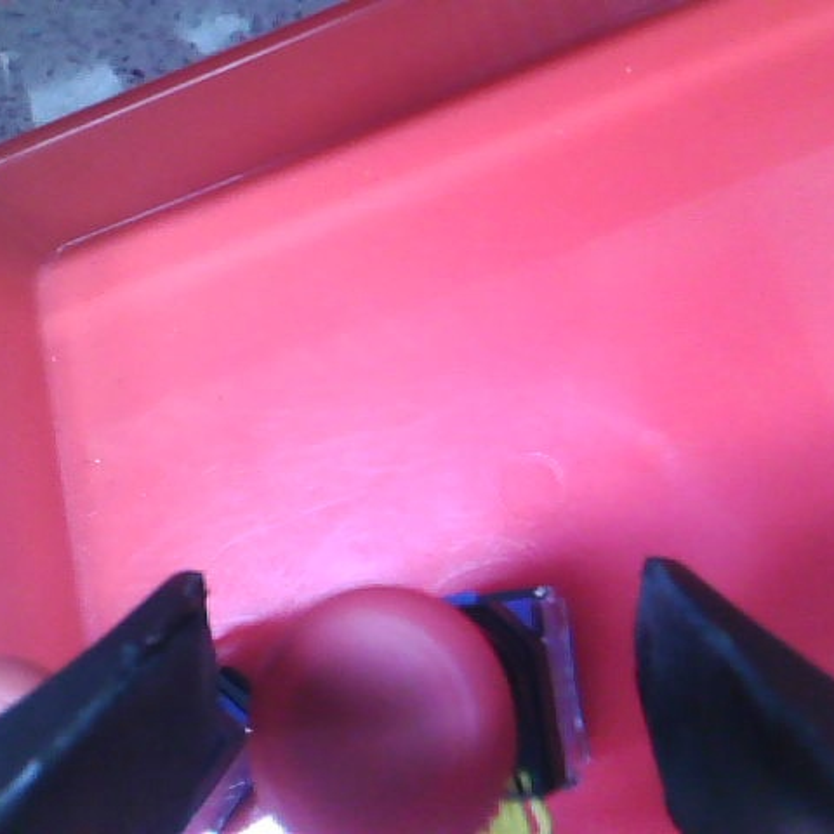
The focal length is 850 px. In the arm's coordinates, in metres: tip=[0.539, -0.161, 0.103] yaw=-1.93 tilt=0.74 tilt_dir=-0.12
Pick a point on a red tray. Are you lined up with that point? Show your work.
Red tray: pixel (588, 313)
Where the gripper would land if lowered straight down: (440, 631)
Error right in the picture ~ 0.023 m
Error up in the picture ~ 0.079 m
Picture right, in the arm's axes = (cos(yaw), sin(yaw)) = (cos(-1.93), sin(-1.93)) = (-0.352, -0.936)
Picture up, in the arm's axes = (-sin(yaw), cos(yaw)) = (0.936, -0.352)
Move = error right * picture right + error up * picture up = 0.023 * (-0.352, -0.936) + 0.079 * (0.936, -0.352) = (0.066, -0.049) m
New position = tip + move = (0.539, -0.161) + (0.066, -0.049) = (0.605, -0.210) m
Length of the move = sqrt(0.066**2 + (-0.049)**2) = 0.082 m
Lined up (within 0.02 m)? 0.082 >= 0.02, so no
